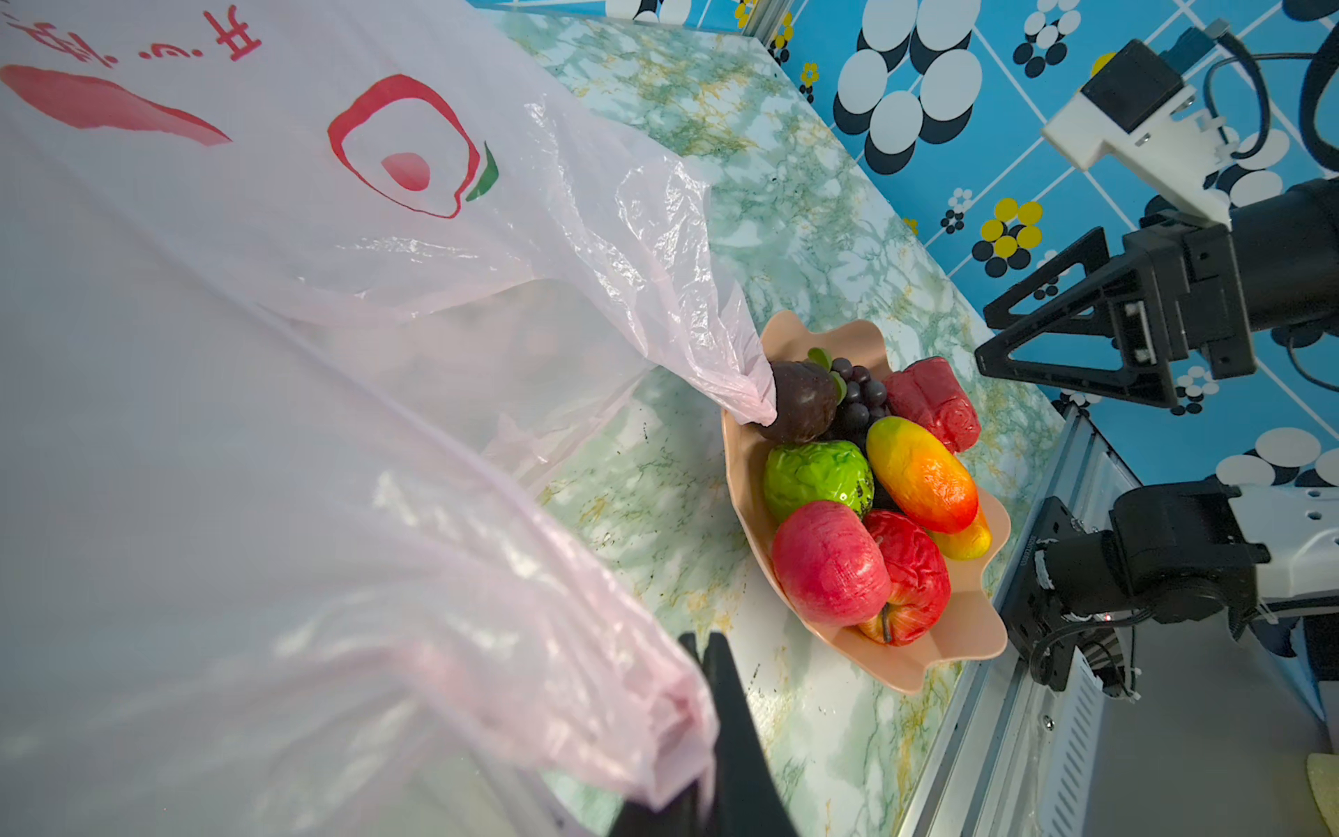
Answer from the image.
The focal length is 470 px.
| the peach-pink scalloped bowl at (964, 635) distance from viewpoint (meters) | 0.31 |
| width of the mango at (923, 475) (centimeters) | 4 |
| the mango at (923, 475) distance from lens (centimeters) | 29 |
